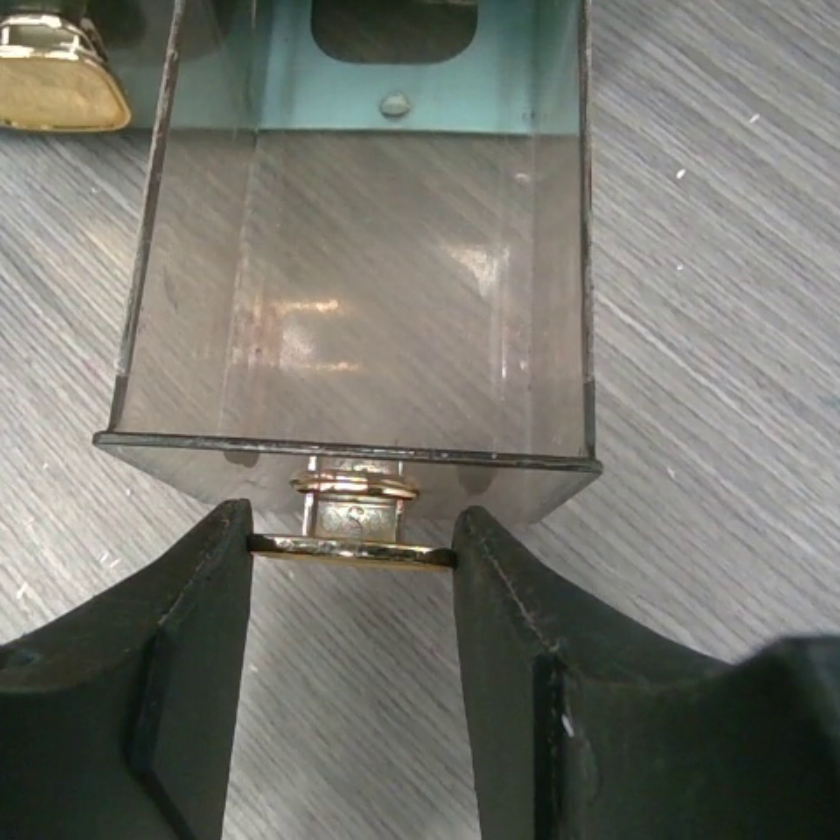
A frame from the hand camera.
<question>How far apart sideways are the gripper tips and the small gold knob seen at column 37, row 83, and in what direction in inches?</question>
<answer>In the left-right direction, the small gold knob seen at column 37, row 83 is displaced from the claw by 2.8 inches to the left.</answer>
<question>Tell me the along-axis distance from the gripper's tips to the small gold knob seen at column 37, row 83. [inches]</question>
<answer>Moving straight along its axis, the tool tip reaches the level of the small gold knob seen at column 37, row 83 after 3.4 inches.</answer>
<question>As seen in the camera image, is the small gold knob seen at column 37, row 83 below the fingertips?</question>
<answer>No.</answer>
